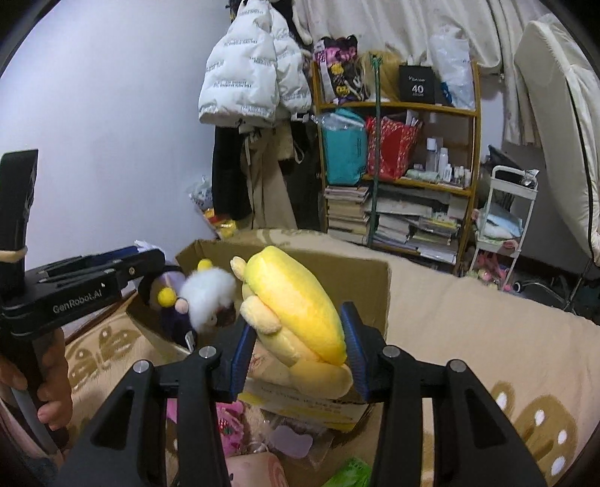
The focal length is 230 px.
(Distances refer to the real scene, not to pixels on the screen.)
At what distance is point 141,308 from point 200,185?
1.043 m

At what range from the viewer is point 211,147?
1135 mm

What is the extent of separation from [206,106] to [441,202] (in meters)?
1.018

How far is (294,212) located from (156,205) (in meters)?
0.717

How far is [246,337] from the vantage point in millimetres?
89

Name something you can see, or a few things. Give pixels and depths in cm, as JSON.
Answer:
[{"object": "yellow bear", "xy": [296, 318], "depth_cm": 9.3}]

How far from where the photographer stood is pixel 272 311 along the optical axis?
95mm

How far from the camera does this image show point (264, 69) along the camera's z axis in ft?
2.127

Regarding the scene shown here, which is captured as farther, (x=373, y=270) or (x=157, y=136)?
(x=157, y=136)

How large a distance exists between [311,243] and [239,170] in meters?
0.670

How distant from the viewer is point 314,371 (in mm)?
92

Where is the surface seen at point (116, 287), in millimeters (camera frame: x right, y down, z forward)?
(-110, 23, 106)

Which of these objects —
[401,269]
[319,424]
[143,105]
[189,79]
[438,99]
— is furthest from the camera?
[189,79]

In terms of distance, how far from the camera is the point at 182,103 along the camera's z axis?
92.5 centimetres

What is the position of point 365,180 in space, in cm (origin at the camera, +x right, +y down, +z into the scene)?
(29.3, -30.2, 96.8)

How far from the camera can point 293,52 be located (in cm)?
70.3

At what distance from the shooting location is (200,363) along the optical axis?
0.218ft

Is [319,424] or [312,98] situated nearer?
[319,424]
